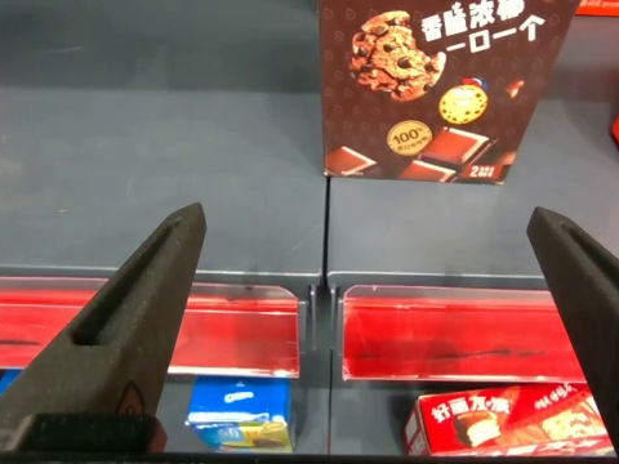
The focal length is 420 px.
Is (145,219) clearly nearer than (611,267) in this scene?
No

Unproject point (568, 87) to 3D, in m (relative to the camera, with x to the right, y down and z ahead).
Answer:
(0.169, -0.095, 0.262)

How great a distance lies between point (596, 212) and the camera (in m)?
0.200

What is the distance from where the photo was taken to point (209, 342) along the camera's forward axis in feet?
0.623

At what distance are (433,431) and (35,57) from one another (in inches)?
18.63

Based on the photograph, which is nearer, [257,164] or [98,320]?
[98,320]

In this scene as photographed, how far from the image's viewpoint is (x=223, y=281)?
190 millimetres

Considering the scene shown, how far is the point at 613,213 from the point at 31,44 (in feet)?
1.256

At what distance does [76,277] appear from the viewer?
0.190 metres

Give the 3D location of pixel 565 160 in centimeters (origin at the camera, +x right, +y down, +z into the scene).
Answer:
(14.1, -3.9, 22.2)

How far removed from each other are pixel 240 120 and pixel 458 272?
0.152 m

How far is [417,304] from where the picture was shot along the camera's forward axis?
0.170 meters

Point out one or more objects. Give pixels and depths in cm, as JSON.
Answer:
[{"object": "red rail", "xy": [445, 335], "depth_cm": 17.6}, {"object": "cookie box", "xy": [445, 84], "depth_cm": 17.3}]

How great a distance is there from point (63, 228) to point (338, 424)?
17.58 inches

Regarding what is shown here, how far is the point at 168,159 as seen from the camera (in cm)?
23.3

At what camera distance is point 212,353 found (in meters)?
0.194

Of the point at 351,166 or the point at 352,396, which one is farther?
the point at 352,396

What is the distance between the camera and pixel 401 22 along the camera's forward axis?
15.6 centimetres
